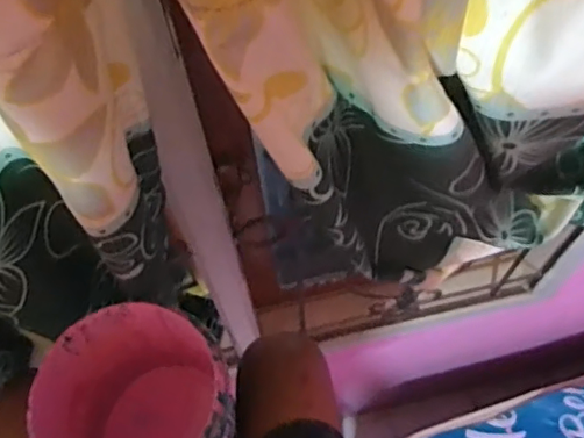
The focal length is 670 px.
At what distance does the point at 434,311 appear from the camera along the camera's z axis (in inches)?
56.96

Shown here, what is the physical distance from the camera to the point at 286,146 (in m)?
0.396

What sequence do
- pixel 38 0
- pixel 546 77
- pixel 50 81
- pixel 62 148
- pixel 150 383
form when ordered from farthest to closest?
pixel 150 383 > pixel 546 77 > pixel 62 148 > pixel 50 81 > pixel 38 0

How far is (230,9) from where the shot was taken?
0.907 feet

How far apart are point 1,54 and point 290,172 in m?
0.186

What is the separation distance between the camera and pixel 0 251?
0.503 meters

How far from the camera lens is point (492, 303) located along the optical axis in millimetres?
1507

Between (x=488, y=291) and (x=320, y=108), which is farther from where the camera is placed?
(x=488, y=291)

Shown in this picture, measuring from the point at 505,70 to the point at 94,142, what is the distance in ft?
0.798

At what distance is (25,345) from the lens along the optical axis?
718 mm

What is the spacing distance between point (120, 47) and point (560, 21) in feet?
0.790

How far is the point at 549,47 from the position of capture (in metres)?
0.382

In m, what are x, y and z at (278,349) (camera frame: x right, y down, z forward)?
(-0.014, 0.140, 0.712)

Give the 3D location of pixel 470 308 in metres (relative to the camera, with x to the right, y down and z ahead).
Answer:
(0.396, 0.200, 1.485)

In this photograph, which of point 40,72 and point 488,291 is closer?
point 40,72

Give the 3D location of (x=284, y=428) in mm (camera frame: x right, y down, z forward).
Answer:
(-7, 199, 625)

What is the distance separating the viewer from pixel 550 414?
168.1cm

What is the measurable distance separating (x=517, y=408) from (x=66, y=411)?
54.35 inches

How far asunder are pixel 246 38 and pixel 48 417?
435 mm

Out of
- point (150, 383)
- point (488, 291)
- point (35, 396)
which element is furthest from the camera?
point (488, 291)

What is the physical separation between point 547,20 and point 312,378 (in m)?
0.416

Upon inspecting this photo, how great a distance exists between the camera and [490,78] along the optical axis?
418 mm
